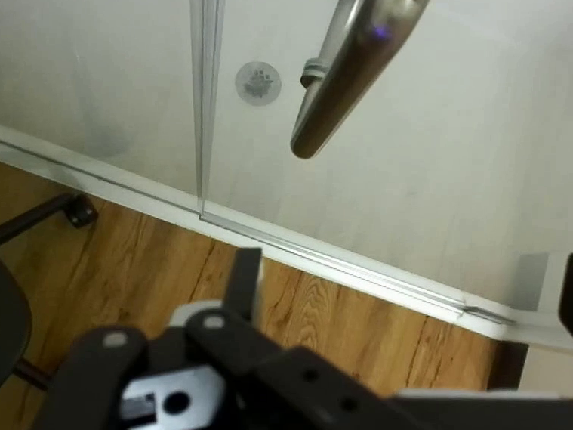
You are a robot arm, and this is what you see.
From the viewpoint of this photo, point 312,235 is 1257 millimetres away.
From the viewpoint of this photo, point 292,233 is 1245 millimetres away.
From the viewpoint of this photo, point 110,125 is 1201 millimetres away.
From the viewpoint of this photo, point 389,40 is 177 millimetres away.
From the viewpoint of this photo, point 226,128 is 1267 millimetres away.
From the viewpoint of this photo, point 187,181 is 1226 millimetres away.
